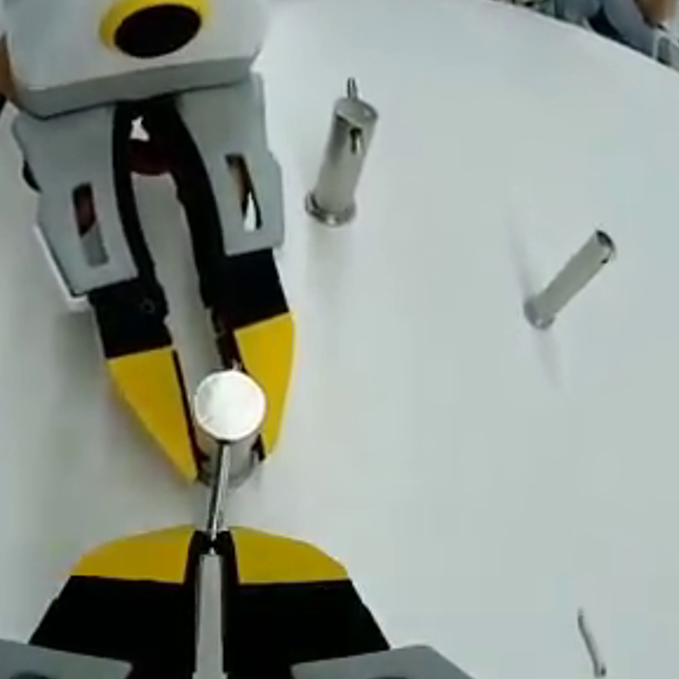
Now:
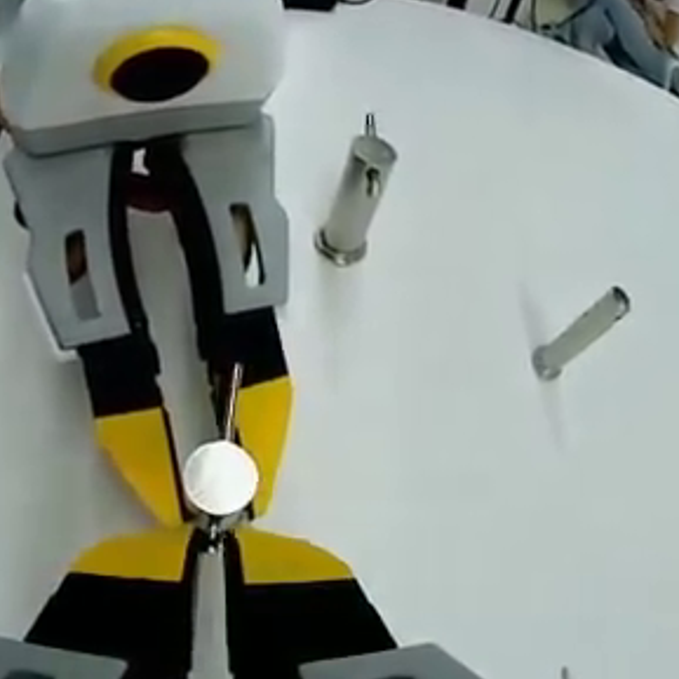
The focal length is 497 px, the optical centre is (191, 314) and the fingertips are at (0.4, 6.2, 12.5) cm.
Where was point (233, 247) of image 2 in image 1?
[231, 194]
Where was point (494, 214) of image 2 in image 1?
[478, 174]
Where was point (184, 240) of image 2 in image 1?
[183, 197]
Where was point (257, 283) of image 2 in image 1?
[254, 227]
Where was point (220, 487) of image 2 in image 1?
[230, 411]
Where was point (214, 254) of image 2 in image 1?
[214, 202]
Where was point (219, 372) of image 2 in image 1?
[223, 317]
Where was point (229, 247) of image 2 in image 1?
[227, 194]
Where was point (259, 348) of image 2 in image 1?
[260, 290]
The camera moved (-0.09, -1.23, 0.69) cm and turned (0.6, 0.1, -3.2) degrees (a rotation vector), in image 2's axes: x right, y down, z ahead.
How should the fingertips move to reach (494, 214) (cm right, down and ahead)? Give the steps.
In image 1: (478, 174)
Lens distortion: too large to triangulate
Depth by eye ~ 25.3 cm
Right of the camera ~ 18.1 cm
Down from the camera ~ -5.9 cm
Offset = (right, down, depth) - fingertips = (18.1, -5.9, 25.3) - (0.4, 6.2, 12.5) = (17.7, -12.1, 12.8) cm
If I closed now, would that point be between the fingertips? no
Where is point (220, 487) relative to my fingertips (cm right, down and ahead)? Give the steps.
In image 1: (230, 411)
Lens distortion: too large to triangulate
Depth by eye ~ 11.7 cm
Right of the camera ~ 0.7 cm
Down from the camera ~ 4.3 cm
Offset = (right, down, depth) - fingertips = (0.7, 4.3, 11.7) - (0.4, 6.2, 12.5) = (0.3, -1.9, -0.8) cm
If I closed now, would that point be between the fingertips? no
